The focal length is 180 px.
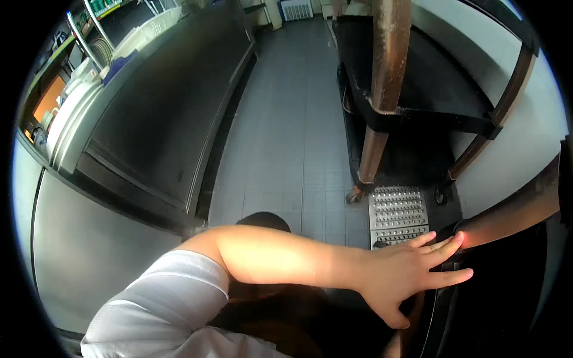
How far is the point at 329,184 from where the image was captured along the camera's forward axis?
0.854 meters

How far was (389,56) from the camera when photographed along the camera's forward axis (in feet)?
0.711

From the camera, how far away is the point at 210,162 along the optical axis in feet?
3.420

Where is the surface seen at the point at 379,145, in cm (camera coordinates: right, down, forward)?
(22.9, -9.1, 45.0)

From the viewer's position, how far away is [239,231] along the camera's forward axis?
244 mm

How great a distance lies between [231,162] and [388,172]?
83.4 centimetres

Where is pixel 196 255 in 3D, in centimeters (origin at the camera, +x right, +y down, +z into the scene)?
(-12.1, 9.6, 19.3)

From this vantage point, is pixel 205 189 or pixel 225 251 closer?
pixel 225 251

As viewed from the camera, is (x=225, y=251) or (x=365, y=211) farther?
(x=365, y=211)

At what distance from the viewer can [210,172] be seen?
40.24 inches

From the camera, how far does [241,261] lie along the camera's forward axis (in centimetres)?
22.0

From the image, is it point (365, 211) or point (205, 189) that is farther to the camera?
point (205, 189)

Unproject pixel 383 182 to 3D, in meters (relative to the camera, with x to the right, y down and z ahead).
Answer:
(0.415, 0.017, 0.785)

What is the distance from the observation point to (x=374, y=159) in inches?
19.99

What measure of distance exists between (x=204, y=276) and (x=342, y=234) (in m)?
0.658

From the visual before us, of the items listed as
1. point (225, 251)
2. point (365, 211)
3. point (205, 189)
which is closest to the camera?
point (225, 251)

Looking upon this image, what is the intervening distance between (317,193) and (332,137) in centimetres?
33.4

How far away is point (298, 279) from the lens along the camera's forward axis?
0.699ft

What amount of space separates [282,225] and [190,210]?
56.7 centimetres

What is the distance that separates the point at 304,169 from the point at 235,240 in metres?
0.711

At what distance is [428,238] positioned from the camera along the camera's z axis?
227mm

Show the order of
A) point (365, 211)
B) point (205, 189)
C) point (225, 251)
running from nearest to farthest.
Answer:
1. point (225, 251)
2. point (365, 211)
3. point (205, 189)

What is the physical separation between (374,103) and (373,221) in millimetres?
558
